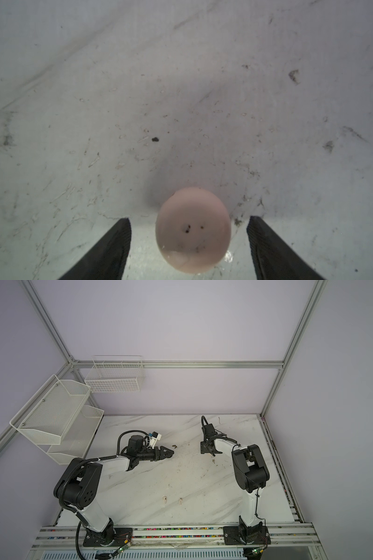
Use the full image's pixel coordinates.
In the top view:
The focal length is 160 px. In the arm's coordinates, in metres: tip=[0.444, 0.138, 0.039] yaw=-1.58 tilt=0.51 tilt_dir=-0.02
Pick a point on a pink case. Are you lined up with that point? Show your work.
Pink case: pixel (193, 230)
Going straight down, the gripper lands at: (188, 226)
Offset right in the image ≈ 0.003 m
Offset up in the image ≈ 0.002 m
Image right, in the arm's axes = (cos(yaw), sin(yaw)) = (cos(-1.58), sin(-1.58)) = (-0.009, -1.000)
Image up, in the arm's axes = (-sin(yaw), cos(yaw)) = (1.000, -0.009)
Move = offset right · image right + offset up · image up = 0.003 · (-0.009, -1.000) + 0.002 · (1.000, -0.009) = (0.002, -0.003) m
Goal = tip + move = (0.444, 0.138) + (0.002, -0.003) = (0.446, 0.135) m
Length of the move = √(0.002² + (-0.003)²) = 0.004 m
Lined up (within 0.02 m)? 0.004 < 0.02, so yes
